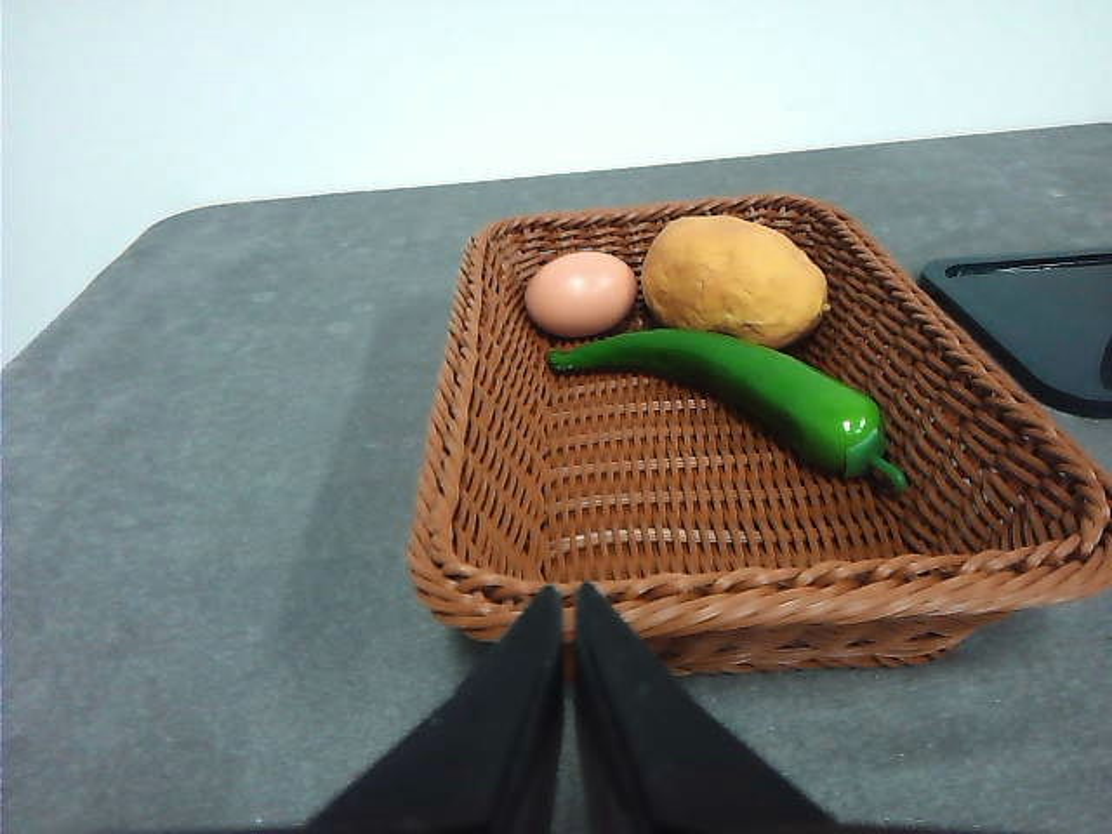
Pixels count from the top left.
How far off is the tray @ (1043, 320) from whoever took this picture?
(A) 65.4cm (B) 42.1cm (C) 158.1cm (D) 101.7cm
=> (B) 42.1cm
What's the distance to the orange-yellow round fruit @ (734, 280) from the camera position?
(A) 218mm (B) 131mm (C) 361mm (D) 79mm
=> (C) 361mm
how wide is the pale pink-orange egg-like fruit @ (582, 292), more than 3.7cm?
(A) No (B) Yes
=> (B) Yes
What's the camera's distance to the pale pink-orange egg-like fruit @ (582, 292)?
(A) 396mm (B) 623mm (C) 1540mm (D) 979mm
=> (A) 396mm
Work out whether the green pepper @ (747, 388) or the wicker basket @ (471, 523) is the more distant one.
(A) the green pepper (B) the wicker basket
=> (A) the green pepper
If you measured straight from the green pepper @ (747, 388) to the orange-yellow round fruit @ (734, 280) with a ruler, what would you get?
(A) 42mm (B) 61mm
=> (B) 61mm
